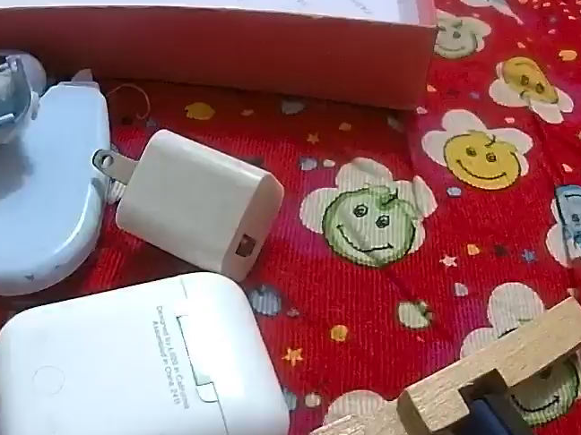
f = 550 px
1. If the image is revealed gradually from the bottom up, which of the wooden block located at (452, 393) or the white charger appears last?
the white charger
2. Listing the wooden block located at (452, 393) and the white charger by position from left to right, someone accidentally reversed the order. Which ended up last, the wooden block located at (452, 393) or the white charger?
the white charger
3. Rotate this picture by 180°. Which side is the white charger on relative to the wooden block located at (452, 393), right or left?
right
